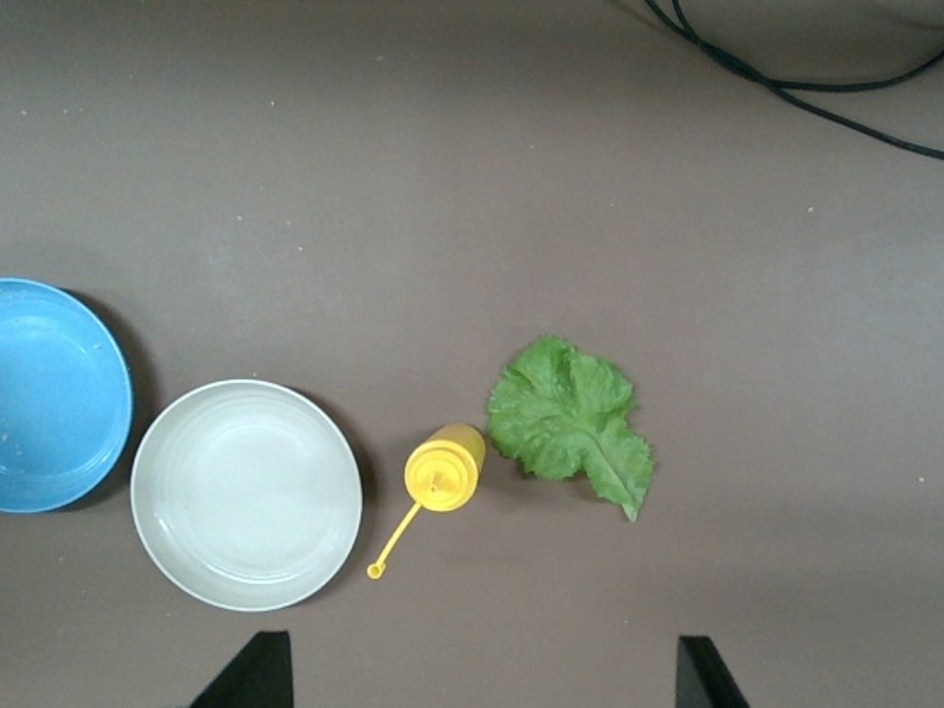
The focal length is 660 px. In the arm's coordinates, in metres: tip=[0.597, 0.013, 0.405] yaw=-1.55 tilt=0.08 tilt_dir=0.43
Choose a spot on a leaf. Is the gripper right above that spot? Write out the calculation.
Leaf: pixel (560, 404)
Spot straight below the gripper: (530, 461)
Error right in the image ≈ 0.026 m
Error up in the image ≈ 0.047 m
Image right, in the arm's axes = (cos(yaw), sin(yaw)) = (cos(-1.55), sin(-1.55)) = (0.021, -1.000)
Image up, in the arm's axes = (-sin(yaw), cos(yaw)) = (1.000, 0.021)
Move = error right × image right + error up × image up = 0.026 × (0.021, -1.000) + 0.047 × (1.000, 0.021) = (0.048, -0.025) m
Goal = tip + move = (0.597, 0.013) + (0.048, -0.025) = (0.645, -0.012) m
Length of the move = √(0.048² + (-0.025)²) = 0.054 m
Lined up (within 0.02 m)? 0.054 ≥ 0.02, so no
